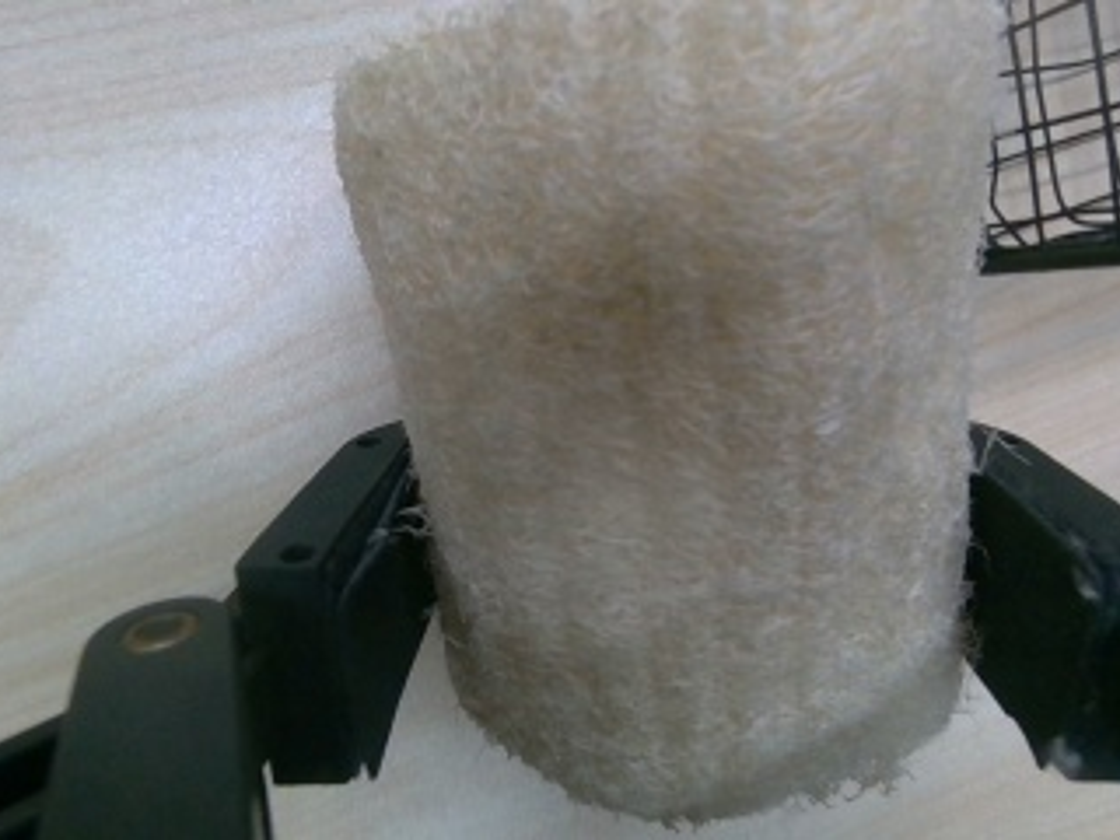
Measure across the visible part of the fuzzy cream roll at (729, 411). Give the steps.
True size ≈ 4.4 cm
Opposite edges: (407, 411), (964, 411)
Size in the image = 964 - 407 = 557 px
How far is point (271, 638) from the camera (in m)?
0.067
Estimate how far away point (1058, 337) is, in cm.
14.1
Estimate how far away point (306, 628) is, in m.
0.066
